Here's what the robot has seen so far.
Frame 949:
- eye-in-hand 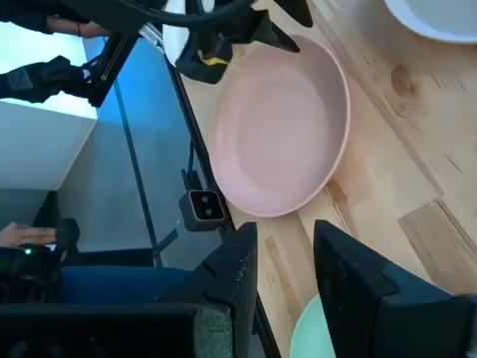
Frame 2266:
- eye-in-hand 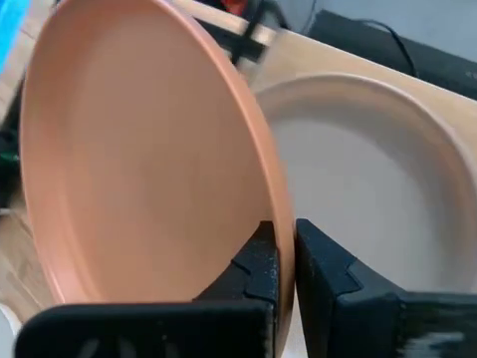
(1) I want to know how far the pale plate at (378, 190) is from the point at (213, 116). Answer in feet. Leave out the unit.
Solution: 0.4
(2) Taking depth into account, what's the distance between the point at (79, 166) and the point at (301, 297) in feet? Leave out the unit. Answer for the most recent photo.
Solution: 0.5
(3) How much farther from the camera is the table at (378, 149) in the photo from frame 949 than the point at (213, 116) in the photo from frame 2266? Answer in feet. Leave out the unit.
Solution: 0.6
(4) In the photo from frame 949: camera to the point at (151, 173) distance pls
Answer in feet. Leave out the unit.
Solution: 7.5
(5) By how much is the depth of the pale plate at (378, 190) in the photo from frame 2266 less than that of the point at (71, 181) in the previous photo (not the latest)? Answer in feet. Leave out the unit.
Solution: 11.0
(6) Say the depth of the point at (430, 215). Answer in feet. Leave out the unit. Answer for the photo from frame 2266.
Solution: 0.6
